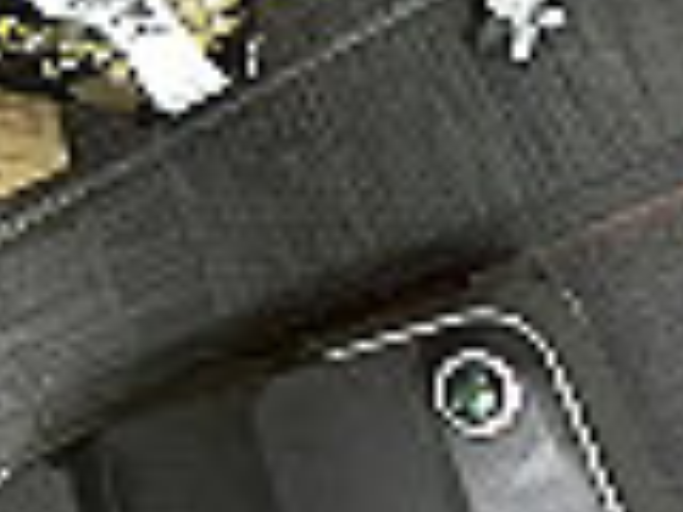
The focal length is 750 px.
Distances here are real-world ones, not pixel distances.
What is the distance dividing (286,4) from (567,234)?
38.0cm

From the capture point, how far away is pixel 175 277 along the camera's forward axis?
0.881 m

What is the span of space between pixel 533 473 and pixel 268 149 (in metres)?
0.485

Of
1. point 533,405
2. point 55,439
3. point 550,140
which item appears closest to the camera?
point 533,405

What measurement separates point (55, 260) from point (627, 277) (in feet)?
2.194

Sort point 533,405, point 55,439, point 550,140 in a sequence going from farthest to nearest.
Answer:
1. point 55,439
2. point 550,140
3. point 533,405

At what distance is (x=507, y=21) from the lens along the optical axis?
2.266 feet

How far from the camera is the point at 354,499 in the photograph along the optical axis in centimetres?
53.2

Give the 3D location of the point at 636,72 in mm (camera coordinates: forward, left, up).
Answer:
(725, -276, 173)

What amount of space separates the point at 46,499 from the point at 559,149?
0.576 meters

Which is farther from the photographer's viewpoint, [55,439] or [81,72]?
[55,439]

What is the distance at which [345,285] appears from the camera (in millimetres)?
819

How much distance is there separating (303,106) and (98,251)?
31.9 cm

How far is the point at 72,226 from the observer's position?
0.931 m

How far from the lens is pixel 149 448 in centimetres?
64.3

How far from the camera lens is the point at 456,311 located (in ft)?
1.905

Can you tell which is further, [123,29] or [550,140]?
[550,140]

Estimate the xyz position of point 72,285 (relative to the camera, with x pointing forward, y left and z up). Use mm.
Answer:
(924, 343, -38)

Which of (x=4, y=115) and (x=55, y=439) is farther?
(x=55, y=439)

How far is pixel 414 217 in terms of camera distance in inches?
31.26

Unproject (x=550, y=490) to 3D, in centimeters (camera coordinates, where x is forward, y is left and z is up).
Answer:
(48.5, -13.1, -14.8)

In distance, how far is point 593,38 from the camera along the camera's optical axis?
736 mm

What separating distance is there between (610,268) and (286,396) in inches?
14.12
